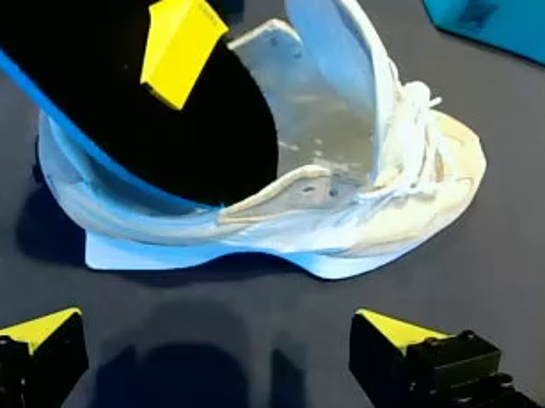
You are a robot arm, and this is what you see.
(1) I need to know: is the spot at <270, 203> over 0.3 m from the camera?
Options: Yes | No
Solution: No
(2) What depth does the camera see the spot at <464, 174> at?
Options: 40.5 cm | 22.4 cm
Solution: 22.4 cm
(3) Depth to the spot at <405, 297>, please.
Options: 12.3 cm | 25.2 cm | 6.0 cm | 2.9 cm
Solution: 25.2 cm
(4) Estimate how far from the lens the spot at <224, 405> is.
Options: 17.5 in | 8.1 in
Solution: 8.1 in
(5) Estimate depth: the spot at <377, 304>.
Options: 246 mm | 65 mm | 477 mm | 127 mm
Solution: 246 mm
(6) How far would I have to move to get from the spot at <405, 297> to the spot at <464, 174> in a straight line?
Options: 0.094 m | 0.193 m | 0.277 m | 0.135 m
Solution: 0.094 m
